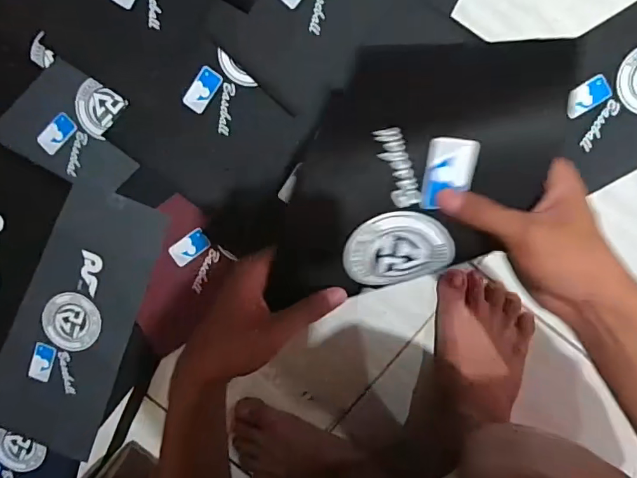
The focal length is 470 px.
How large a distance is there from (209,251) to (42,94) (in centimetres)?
28.0

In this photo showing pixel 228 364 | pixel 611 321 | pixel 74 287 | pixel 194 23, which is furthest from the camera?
pixel 74 287

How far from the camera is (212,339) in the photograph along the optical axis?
369 millimetres

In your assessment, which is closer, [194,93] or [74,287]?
[194,93]

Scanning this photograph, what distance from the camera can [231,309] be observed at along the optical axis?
1.226 feet

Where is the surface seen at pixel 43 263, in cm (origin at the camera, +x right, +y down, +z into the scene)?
(-35.9, 3.1, 59.3)

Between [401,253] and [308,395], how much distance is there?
324 mm

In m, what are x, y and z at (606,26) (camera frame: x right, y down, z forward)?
(0.312, -0.232, 0.513)

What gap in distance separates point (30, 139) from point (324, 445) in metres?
0.532

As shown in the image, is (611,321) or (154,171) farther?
(154,171)

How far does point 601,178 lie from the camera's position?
54.7 centimetres

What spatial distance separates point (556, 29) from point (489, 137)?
0.132 metres

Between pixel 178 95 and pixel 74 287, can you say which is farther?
pixel 74 287

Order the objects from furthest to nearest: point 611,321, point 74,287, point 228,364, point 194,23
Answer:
1. point 74,287
2. point 194,23
3. point 228,364
4. point 611,321

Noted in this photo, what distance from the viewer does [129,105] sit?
0.550 m

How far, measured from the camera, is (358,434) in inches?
24.28

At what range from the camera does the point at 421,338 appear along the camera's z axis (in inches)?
23.25

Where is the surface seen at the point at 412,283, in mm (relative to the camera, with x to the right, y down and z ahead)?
(112, 53, 576)

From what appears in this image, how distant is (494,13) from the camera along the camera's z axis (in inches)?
20.13

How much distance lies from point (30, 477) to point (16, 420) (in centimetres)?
8.5

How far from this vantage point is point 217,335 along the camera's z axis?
370mm

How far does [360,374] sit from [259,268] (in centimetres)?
29.3

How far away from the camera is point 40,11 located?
1.720 ft
